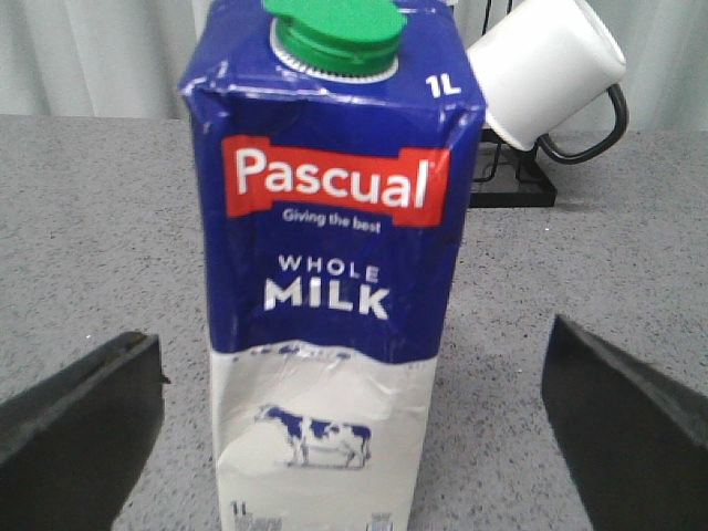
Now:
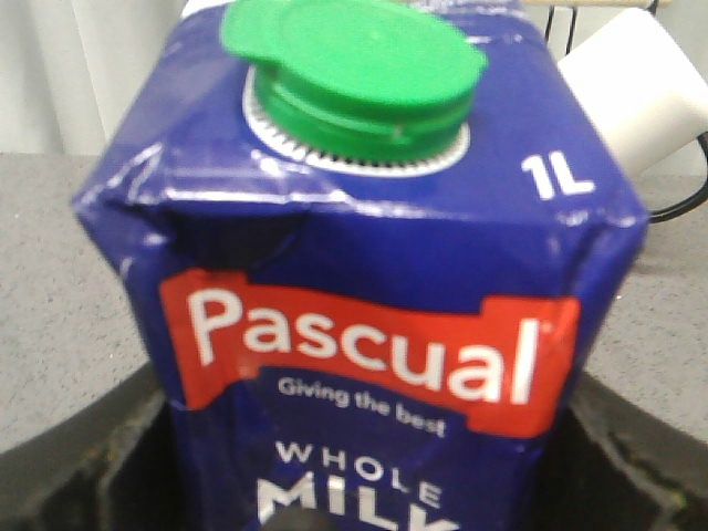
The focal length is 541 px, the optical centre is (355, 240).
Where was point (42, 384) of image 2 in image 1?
[52, 300]
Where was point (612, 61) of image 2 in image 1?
[536, 22]
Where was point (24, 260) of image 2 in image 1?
[23, 202]
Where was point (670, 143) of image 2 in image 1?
[586, 93]
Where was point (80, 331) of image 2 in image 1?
[81, 259]
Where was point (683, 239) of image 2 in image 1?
[608, 183]
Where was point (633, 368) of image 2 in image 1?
[552, 282]
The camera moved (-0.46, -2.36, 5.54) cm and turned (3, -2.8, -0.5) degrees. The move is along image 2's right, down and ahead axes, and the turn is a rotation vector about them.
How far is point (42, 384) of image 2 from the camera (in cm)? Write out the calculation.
Same point in image 1: (52, 300)
Lens distortion: small
Without the rotation = (52, 300) rotated by (-3, 2.8, 0.5) degrees = (83, 324)
Disparity in y = 324 - 384 = -60 px
Pixels from centre = 324 - 240 = 84 px
Depth = (focal length * move down - pixels from centre * move ahead) / disparity = (541 * (-2.36) - 84 * 5.54) / (-60) = (-1276.76 - 465.36) / (-60) = -1742.12 / (-60) = 29.0 cm
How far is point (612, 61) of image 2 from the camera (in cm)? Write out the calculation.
Same point in image 1: (536, 22)
Lens distortion: small
Without the rotation = (536, 22) rotated by (-3, 2.8, 0.5) degrees = (564, 52)
Disparity in x = 564 - 612 = -48 px
Pixels from centre = 564 - 355 = 209 px
Depth = (focal length * move right - pixels from centre * move ahead) / disparity = (541 * (-0.46) - 209 * 5.54) / (-48) = (-248.86 - 1157.86) / (-48) = -1406.72 / (-48) = 29.3 cm
